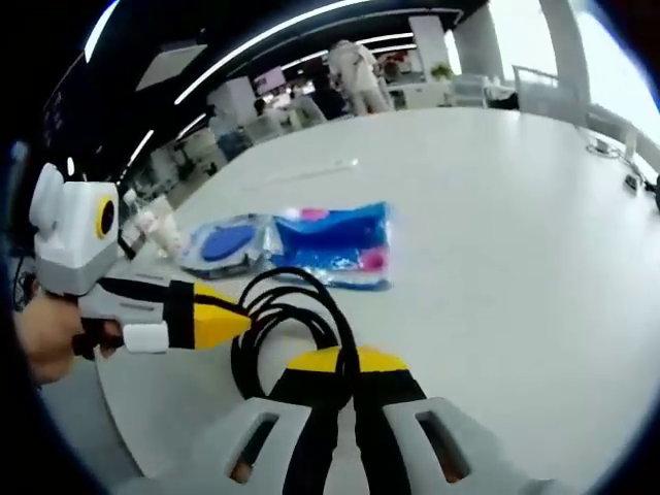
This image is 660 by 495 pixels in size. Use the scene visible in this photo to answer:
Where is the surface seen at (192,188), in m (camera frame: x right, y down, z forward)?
(-3.501, -1.482, 4.037)

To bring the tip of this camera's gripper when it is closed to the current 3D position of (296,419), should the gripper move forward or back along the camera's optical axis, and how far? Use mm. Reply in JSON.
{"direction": "back", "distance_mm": 77}

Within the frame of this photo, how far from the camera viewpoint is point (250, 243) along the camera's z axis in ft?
0.908

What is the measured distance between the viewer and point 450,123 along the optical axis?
486mm

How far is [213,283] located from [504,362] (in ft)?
1.045

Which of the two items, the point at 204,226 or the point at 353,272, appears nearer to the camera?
the point at 353,272

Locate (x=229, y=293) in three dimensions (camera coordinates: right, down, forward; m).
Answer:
(-0.133, 0.049, 0.229)

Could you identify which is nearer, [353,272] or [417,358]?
[417,358]

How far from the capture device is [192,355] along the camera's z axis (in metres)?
0.174

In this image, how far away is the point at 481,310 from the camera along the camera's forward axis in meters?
0.138

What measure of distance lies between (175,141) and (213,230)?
19.678 feet

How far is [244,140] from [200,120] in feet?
8.898

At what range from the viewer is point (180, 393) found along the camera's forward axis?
14.0 cm

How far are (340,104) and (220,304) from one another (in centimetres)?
244.5

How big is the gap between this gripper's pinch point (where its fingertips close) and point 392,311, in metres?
0.045

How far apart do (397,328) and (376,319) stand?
1.8 cm

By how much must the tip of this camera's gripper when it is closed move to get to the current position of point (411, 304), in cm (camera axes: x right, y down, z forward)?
(4.3, -1.4, 3.5)

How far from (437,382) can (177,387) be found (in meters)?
0.243

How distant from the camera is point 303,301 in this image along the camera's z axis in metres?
0.189

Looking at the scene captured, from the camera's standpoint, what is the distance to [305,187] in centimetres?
37.8

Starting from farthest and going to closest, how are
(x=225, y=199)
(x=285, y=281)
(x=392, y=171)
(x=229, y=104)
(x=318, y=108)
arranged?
(x=229, y=104)
(x=318, y=108)
(x=225, y=199)
(x=392, y=171)
(x=285, y=281)

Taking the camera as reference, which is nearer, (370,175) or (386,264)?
(386,264)

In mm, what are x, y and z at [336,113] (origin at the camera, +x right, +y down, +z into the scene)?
(-70, -1485, 2016)

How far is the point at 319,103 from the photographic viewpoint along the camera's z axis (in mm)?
1964

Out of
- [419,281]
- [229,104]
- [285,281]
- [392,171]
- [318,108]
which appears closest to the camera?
[419,281]

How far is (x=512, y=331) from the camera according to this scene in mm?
117

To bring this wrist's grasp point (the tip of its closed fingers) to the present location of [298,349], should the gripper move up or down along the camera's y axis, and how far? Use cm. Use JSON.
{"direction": "down", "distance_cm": 2.2}
